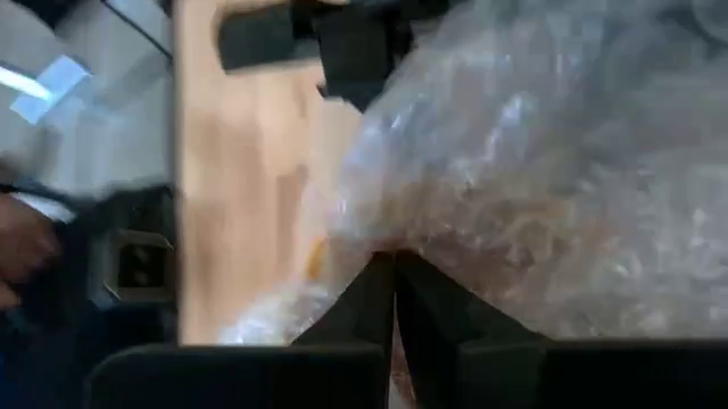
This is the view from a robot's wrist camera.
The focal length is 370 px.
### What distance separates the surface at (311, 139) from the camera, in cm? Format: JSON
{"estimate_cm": 22.3}

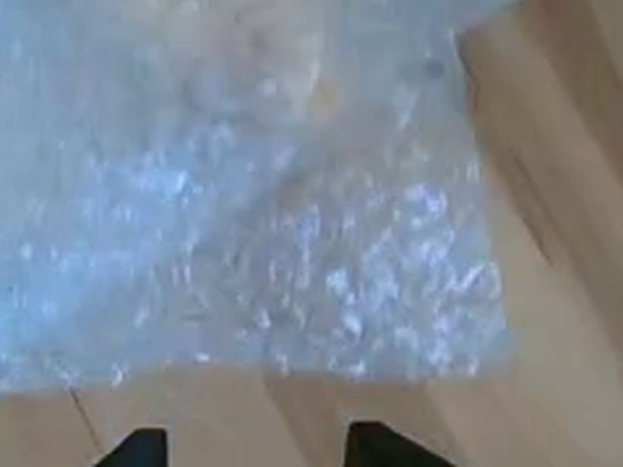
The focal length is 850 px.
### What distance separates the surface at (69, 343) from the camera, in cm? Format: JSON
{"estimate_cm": 25.4}

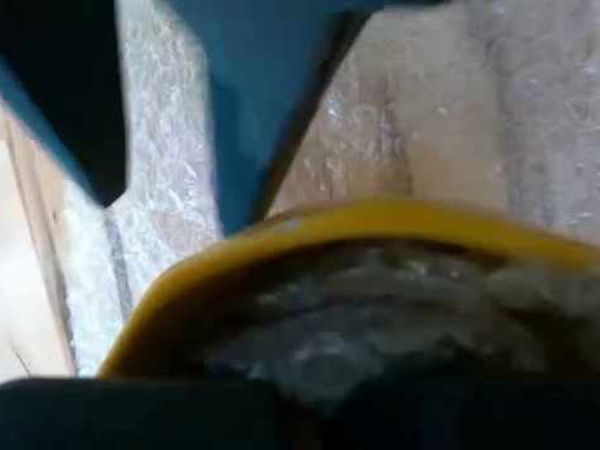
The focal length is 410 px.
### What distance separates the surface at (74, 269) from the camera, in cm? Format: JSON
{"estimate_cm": 14.7}

